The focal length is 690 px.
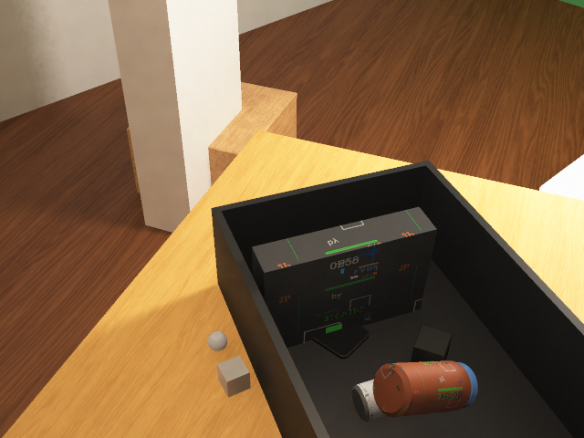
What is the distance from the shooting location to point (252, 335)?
40.33 inches

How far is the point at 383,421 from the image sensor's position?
3.281 ft

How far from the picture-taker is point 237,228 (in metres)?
1.147

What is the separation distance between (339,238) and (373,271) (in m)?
0.080

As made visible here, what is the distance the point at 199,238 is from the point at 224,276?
0.664ft

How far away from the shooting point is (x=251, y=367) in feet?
3.542

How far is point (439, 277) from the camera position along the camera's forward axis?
4.050 ft

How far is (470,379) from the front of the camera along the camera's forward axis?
0.947 meters

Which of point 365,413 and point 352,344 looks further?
point 352,344

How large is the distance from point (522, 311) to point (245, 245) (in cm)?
45.6

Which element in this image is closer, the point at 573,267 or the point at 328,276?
the point at 328,276

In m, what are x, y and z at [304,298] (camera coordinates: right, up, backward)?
(0.019, -0.121, -1.045)

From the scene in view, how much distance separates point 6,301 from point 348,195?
150.2 centimetres

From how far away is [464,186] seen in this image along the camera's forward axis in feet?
4.778

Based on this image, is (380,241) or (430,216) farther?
(430,216)

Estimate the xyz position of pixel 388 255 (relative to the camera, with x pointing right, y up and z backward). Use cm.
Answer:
(14.7, -5.5, -105.1)

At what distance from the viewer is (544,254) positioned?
4.232 ft
